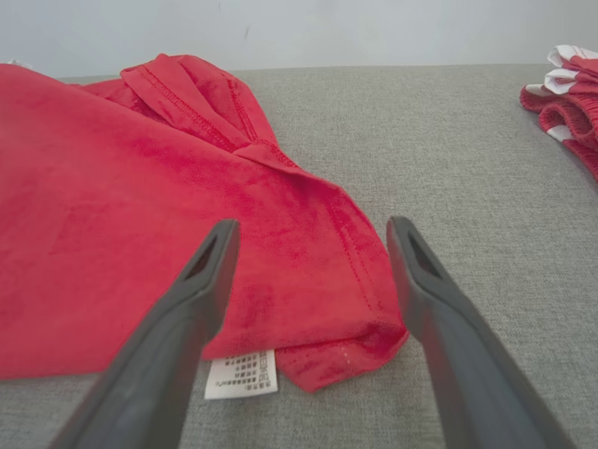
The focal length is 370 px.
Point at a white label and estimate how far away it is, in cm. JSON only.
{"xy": [243, 377], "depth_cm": 14.2}
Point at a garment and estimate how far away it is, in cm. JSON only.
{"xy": [41, 189], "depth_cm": 19.3}
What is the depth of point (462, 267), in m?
0.18
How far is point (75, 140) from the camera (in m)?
0.23
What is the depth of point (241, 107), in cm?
27.4
